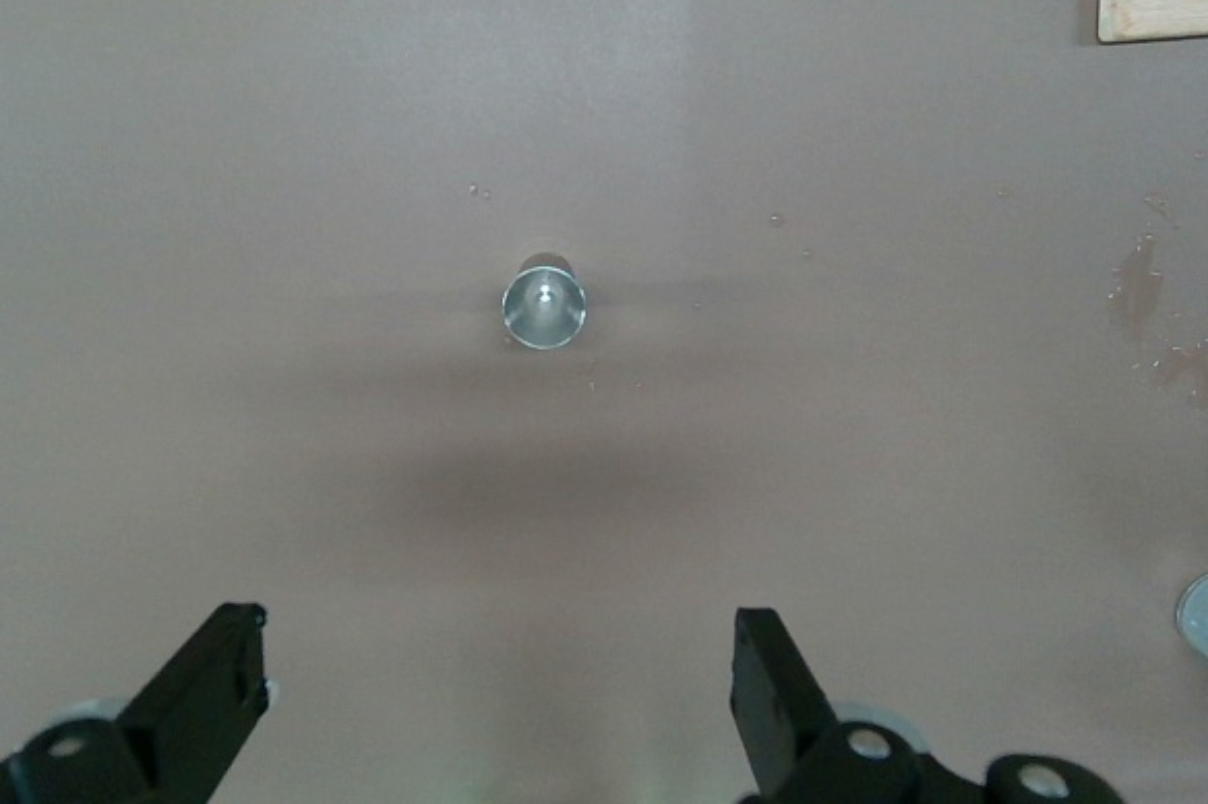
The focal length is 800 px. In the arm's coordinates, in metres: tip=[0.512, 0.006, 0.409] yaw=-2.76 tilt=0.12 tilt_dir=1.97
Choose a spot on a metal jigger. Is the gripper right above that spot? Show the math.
Metal jigger: pixel (542, 306)
Where the gripper would land: (535, 304)
Gap right in the image ≈ 0.004 m
Gap up in the image ≈ -0.001 m
Image right, in the arm's axes = (cos(yaw), sin(yaw)) = (cos(-2.76), sin(-2.76)) = (-0.928, -0.372)
Image up, in the arm's axes = (-sin(yaw), cos(yaw)) = (0.372, -0.928)
Move = gap right * image right + gap up * image up = 0.004 * (-0.928, -0.372) + (-0.001) * (0.372, -0.928) = (-0.004, -0.001) m
Goal = tip + move = (0.512, 0.006) + (-0.004, -0.001) = (0.508, 0.005) m
Length of the move = sqrt((-0.004)^2 + (-0.001)^2) = 0.004 m
Lined up (within 0.02 m)? 0.004 < 0.02, so yes
